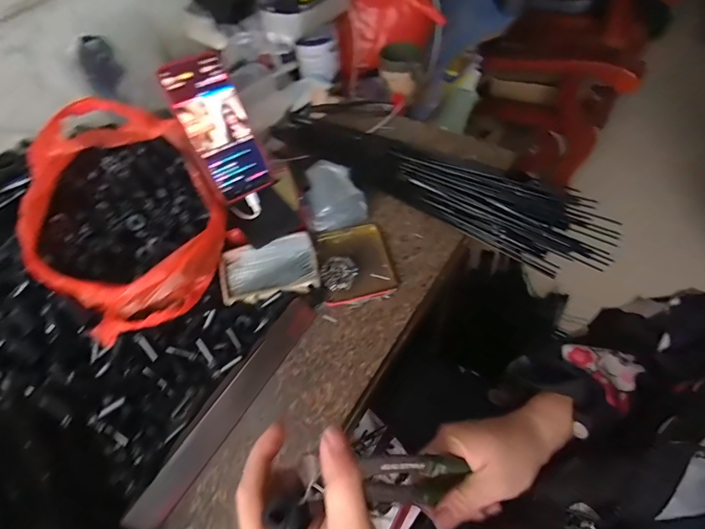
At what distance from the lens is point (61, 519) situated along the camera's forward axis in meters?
0.333

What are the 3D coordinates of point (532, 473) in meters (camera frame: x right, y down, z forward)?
(0.131, 0.152, 0.264)

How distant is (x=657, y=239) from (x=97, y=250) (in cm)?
165.0

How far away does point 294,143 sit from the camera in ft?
2.224

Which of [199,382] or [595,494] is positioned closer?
[595,494]

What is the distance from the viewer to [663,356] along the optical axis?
0.945 feet

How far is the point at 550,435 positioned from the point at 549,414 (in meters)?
0.019

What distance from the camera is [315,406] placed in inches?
16.80

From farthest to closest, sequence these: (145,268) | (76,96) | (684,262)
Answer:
(684,262)
(76,96)
(145,268)

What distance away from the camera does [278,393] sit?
0.438 m

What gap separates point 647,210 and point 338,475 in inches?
65.52

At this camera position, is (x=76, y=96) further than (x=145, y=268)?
Yes

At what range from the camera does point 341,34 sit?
2.603 ft

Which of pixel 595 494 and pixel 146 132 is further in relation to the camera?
pixel 146 132

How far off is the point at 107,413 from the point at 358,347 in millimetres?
288

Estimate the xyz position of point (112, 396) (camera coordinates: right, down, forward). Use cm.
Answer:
(-26.9, 14.9, 40.9)

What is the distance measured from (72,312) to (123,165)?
19.3 cm

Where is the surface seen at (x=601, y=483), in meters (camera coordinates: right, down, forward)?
(0.159, 0.140, 0.232)

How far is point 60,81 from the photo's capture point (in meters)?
0.578

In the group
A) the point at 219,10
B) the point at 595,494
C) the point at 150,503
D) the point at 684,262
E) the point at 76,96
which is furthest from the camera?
the point at 684,262

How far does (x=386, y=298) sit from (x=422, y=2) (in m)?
0.662

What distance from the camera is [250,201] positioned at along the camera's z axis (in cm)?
48.7

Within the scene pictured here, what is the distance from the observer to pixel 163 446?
15.96 inches
